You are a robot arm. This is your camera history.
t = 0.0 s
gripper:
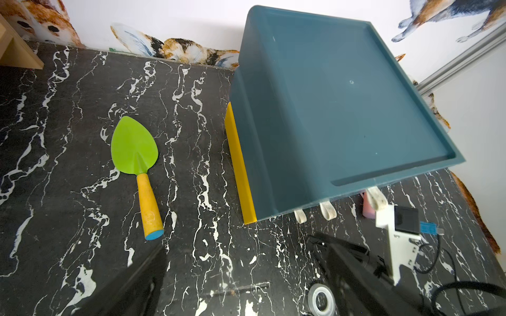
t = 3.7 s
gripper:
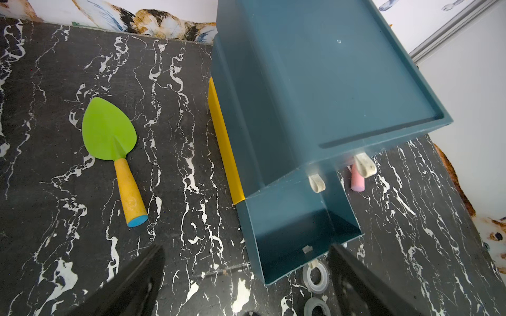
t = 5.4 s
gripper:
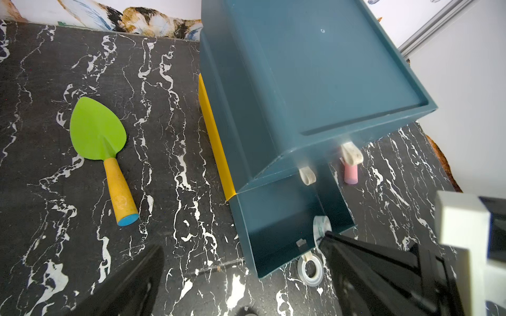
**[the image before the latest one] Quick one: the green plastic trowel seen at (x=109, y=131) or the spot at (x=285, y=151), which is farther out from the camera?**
the green plastic trowel seen at (x=109, y=131)

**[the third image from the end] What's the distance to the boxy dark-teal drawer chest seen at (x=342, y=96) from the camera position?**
17.6 cm

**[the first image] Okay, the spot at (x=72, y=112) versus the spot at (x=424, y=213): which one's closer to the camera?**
the spot at (x=72, y=112)

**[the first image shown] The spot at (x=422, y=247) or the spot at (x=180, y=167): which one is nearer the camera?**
the spot at (x=180, y=167)

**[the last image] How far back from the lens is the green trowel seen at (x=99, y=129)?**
28.8 cm

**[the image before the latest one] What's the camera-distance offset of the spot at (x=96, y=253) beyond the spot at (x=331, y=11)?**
5.3 cm

